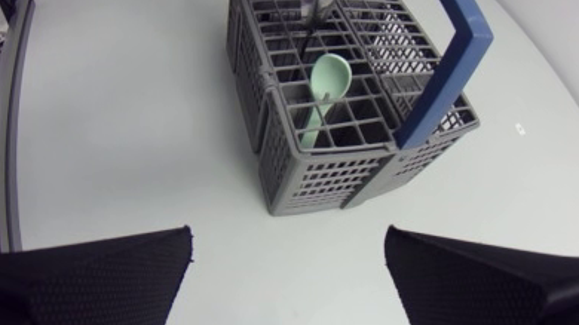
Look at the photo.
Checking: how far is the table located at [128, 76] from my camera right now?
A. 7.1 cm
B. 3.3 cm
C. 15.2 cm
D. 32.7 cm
D. 32.7 cm
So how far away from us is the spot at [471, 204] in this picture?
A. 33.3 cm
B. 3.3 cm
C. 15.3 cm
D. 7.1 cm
A. 33.3 cm
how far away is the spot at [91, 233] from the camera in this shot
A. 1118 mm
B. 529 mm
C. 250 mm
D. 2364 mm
C. 250 mm
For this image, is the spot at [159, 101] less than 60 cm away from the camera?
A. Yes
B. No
A. Yes
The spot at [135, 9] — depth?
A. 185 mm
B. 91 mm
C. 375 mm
C. 375 mm
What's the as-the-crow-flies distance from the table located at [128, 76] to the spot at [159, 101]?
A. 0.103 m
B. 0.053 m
B. 0.053 m
